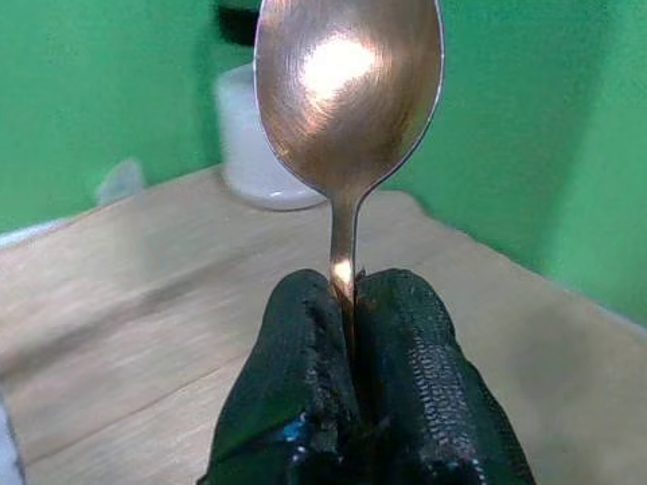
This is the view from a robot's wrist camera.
Query: How far are the spoon at pixel x=347, y=58 and pixel x=172, y=149 from each other, in cm? Leave out the unit.
Result: 37.6
Query: Let me know the depth of the spoon at pixel x=347, y=58. I need it in cm. Leave out the unit.
Result: 11.6
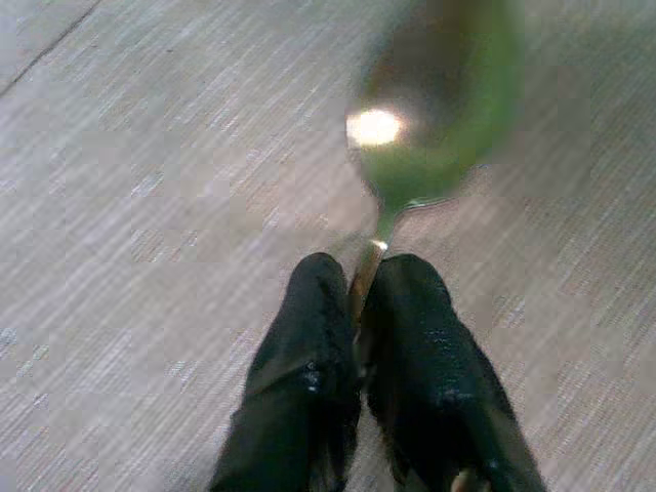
Query: How far are the spoon at pixel x=437, y=114 and pixel x=83, y=158 from each other, in cm? Leave out the unit.
Result: 10.3
Query: Let me know the depth of the spoon at pixel x=437, y=114. I need it in cm. Leave out the unit.
Result: 11.5
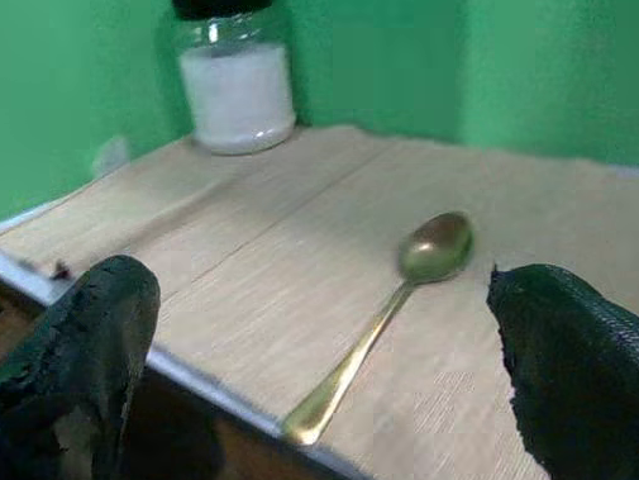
Query: How far are pixel x=57, y=289 and the gold spoon at pixel x=386, y=313 from each other, in cm? Leave out the unit.
Result: 21.2
Query: Let me know the depth of the gold spoon at pixel x=386, y=313. I need it in cm. Leave out the unit.
Result: 29.3
